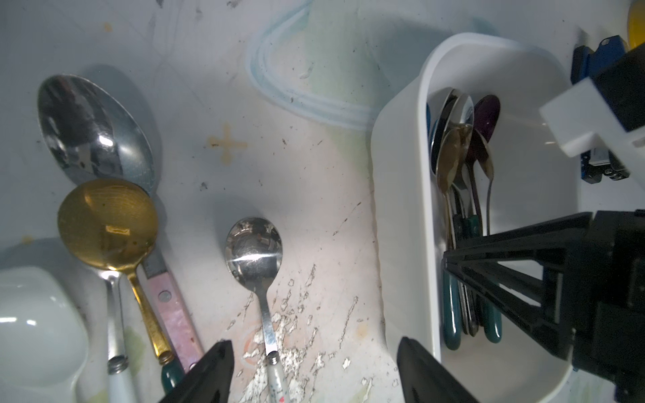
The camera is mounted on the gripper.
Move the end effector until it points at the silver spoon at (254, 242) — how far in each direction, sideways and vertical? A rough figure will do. Left: 38 millimeters and up: 10 millimeters
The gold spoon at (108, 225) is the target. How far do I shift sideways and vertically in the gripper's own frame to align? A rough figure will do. Left: 106 millimeters and up: 30 millimeters
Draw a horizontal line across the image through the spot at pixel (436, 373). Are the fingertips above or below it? Above
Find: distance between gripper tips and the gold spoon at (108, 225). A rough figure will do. 116 millimeters
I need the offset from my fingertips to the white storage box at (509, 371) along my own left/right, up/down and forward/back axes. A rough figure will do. Right: 166 millimeters, down: 115 millimeters and forward: 52 millimeters
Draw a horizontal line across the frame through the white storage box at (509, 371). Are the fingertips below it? No
